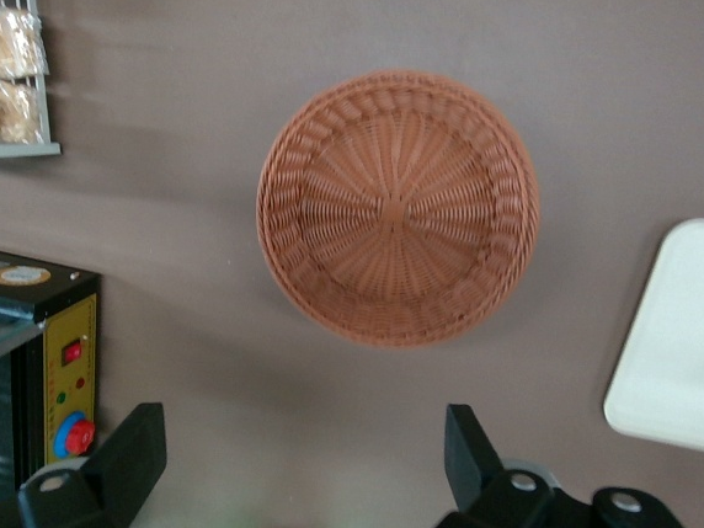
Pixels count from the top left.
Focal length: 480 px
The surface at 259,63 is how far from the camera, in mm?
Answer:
Close to 526 mm.
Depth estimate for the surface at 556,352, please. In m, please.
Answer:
It's 0.575 m away.
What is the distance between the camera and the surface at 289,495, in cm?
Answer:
I'd say 68.0 cm.
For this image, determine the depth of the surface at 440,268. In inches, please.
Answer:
Around 21.8 in.
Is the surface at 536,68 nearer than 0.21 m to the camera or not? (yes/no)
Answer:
no
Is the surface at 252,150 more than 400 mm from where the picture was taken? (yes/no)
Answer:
yes
